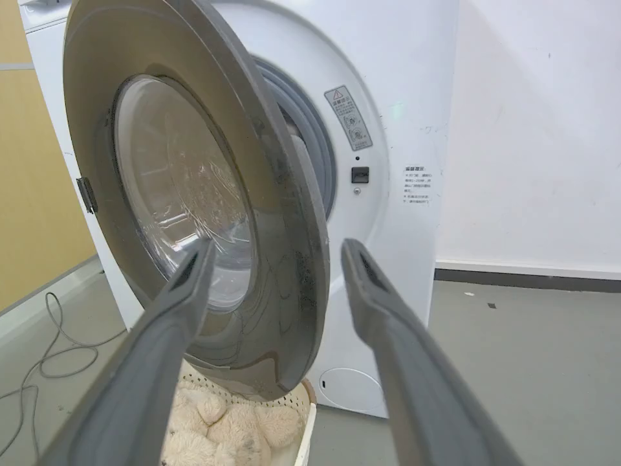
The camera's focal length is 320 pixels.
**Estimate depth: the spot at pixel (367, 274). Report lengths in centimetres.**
about 9.6 centimetres

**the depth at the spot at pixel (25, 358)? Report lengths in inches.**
about 30.9 inches

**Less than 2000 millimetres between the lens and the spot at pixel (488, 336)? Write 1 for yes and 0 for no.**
1

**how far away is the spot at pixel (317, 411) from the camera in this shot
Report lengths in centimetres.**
about 63.7 centimetres

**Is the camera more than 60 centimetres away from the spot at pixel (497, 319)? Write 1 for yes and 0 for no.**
1

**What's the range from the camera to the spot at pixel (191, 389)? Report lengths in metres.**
about 0.554 metres

